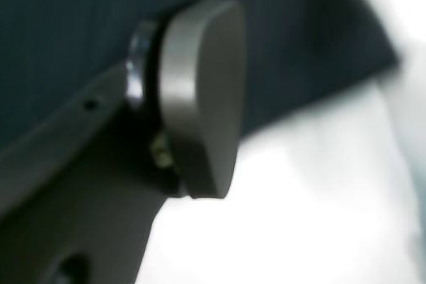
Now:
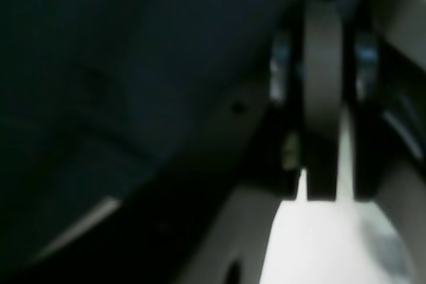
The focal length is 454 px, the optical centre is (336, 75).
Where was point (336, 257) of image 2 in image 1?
[309, 206]
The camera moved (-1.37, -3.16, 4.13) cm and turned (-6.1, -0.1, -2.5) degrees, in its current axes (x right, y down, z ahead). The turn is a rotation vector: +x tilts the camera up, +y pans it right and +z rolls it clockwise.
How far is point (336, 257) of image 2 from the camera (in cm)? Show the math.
Same point in image 1: (309, 206)
Lens distortion: small
Corrected for the turn = (309, 206) rotated by (6.1, 0.1, 2.5) degrees = (306, 154)
Parallax in y = 154 − 257 = -103 px
Pixels from centre = 154 − 75 = 79 px
Depth = (focal length × move down − pixels from centre × move ahead) / parallax = (454 × (-3.16) − 79 × 4.13) / (-103) = (-1434.64 − 326.27) / (-103) = -1760.91 / (-103) = 17.1 cm
